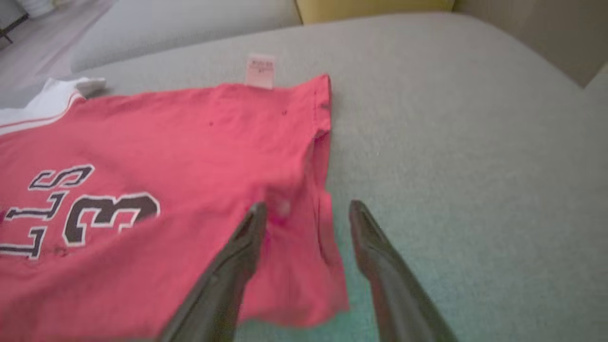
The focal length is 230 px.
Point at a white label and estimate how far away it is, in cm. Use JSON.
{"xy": [261, 71], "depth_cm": 21.5}
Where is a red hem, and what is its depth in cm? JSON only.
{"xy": [304, 143], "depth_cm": 18.5}
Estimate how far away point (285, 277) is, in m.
0.133
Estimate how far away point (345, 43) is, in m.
0.298
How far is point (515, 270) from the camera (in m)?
0.138
